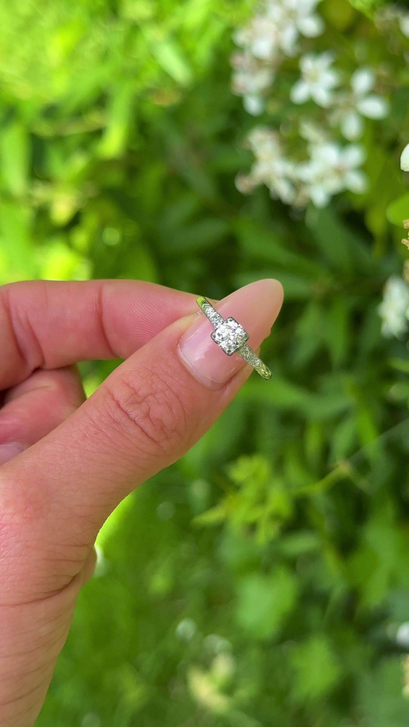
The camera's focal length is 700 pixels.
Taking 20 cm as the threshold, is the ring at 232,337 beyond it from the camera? No
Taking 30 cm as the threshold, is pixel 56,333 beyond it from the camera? No
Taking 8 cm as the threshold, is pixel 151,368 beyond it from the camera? Yes
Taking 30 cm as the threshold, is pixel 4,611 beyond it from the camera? No
